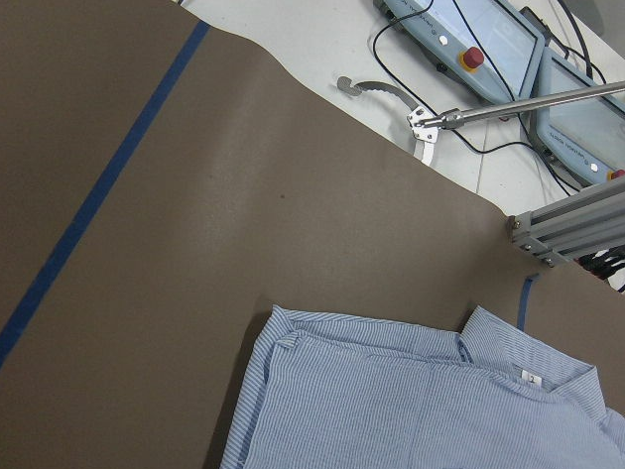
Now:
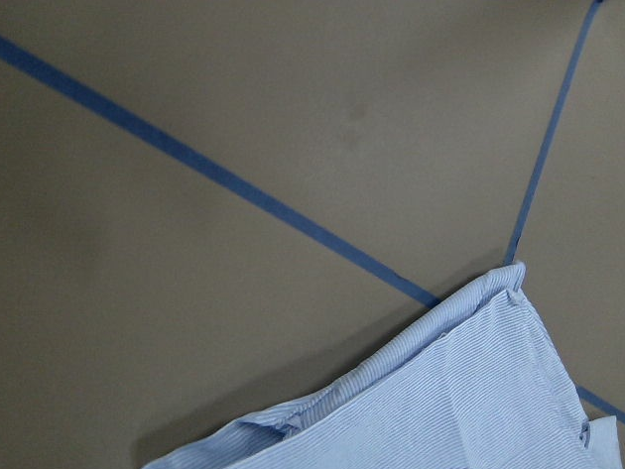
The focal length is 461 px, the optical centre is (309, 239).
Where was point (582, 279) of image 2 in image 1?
out of view
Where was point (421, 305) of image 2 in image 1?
out of view
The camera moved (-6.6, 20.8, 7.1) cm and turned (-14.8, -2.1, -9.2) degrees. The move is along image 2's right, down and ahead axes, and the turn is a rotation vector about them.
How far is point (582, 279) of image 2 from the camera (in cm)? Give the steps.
In image 1: out of view, so can't triangulate
Depth ≈ 35.7 cm
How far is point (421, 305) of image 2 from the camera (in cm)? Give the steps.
In image 1: out of view, so can't triangulate
Depth ≈ 28.6 cm
